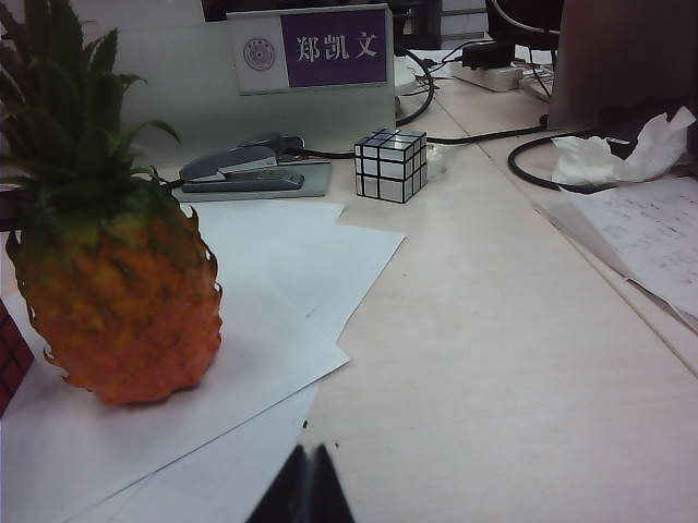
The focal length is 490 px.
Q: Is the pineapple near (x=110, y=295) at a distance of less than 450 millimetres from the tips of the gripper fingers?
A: Yes
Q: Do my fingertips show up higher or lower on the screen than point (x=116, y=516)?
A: Higher
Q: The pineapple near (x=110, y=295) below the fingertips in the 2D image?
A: No
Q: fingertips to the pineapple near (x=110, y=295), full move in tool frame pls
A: 115 millimetres left / 62 millimetres down / 136 millimetres forward
